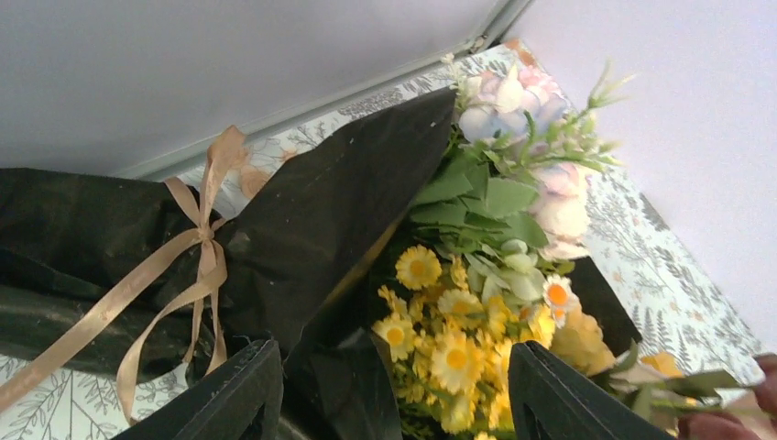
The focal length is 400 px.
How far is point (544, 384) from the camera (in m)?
0.074
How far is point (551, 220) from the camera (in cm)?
21.1
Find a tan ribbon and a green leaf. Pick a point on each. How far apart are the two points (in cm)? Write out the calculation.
Tan ribbon: pixel (76, 338), depth ≈ 18.2 cm
Green leaf: pixel (510, 196), depth ≈ 19.9 cm
Offset across the image ≈ 21.6 cm
Depth offset = 19.9 - 18.2 = 1.7 cm
Distance = sqrt(offset across the image^2 + depth offset^2) = sqrt(21.6^2 + 1.7^2) = 21.7 cm
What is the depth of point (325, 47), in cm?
32.6
